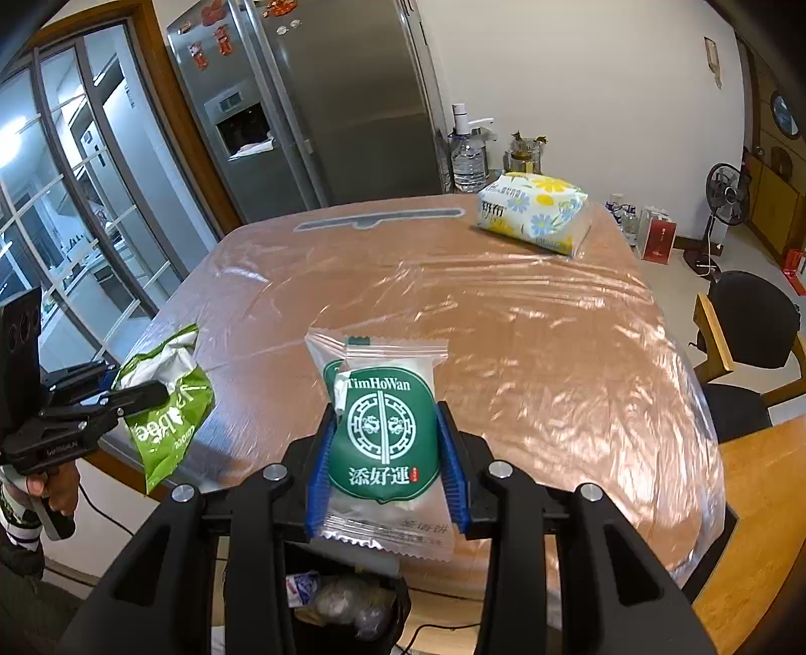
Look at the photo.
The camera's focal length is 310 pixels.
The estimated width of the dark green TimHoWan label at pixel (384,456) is 3 centimetres.
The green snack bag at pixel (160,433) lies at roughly 16 centimetres from the camera.
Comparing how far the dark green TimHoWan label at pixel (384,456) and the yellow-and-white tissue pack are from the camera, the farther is the yellow-and-white tissue pack.
